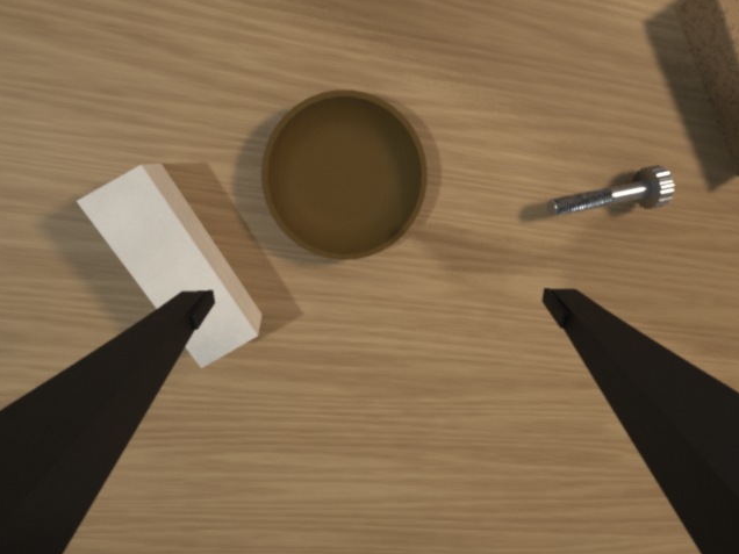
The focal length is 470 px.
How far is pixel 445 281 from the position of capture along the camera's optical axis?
0.274m

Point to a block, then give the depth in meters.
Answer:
[172, 256], 0.214 meters

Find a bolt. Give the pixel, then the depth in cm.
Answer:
(644,188), 26.1 cm

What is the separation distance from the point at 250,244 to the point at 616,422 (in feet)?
0.885

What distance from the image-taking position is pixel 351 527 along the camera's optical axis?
1.007ft

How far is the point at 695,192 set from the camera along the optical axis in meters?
0.286

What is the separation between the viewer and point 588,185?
27.3 cm

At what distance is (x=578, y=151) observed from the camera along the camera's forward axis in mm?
267

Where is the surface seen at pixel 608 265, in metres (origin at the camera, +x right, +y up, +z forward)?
(0.147, 0.007, 0.289)

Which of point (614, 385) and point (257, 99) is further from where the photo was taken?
point (257, 99)

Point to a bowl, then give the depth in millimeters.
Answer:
[344,174], 246 millimeters

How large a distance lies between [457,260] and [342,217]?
0.073 metres

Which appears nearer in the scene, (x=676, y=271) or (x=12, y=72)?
(x=12, y=72)

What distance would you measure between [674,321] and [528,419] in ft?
0.380

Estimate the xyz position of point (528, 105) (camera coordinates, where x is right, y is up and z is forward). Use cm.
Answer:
(8.7, 9.4, 25.6)

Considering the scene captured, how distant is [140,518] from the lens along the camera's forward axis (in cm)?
28.1

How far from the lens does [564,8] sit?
0.246m

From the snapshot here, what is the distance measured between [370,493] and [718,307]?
260 mm

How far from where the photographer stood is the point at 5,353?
245 mm

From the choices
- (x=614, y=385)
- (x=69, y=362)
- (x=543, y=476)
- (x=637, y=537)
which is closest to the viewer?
(x=614, y=385)
